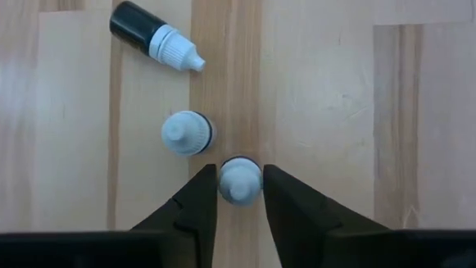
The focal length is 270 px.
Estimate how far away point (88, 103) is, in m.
0.14
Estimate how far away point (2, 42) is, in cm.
15.3
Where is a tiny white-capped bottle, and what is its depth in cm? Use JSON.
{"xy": [239, 180], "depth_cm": 9.7}
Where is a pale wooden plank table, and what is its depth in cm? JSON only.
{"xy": [345, 102], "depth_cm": 12.8}
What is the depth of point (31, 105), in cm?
15.0
